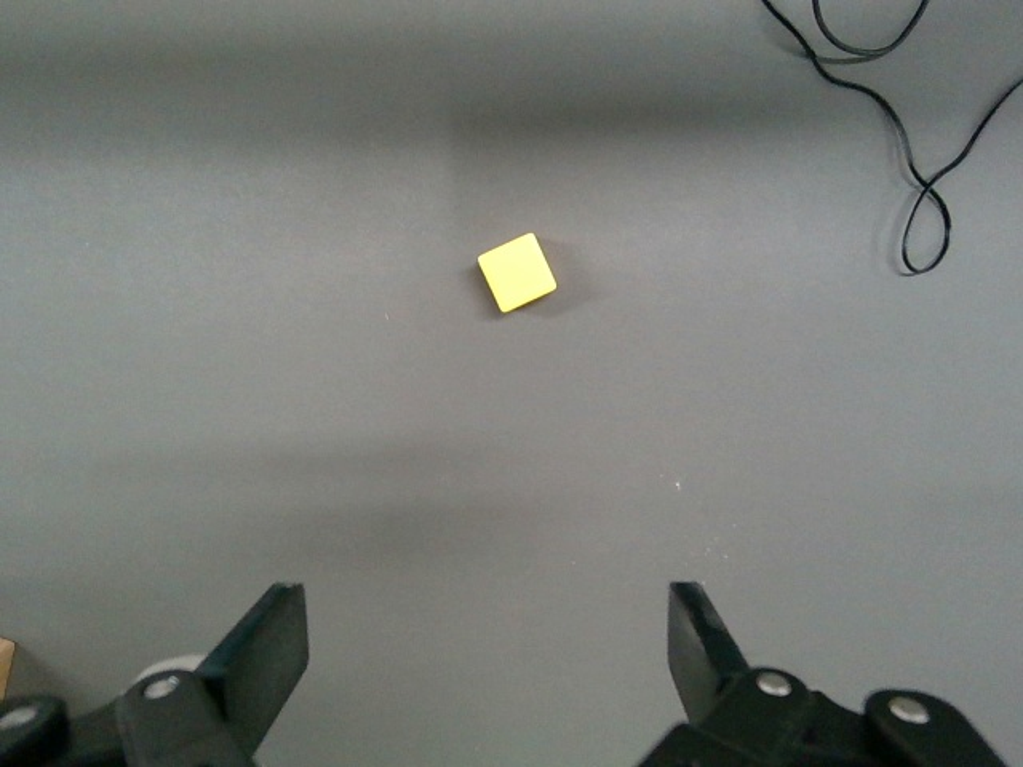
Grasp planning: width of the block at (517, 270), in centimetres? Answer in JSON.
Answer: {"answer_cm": 4.9}
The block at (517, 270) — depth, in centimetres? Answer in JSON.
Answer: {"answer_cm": 50.1}
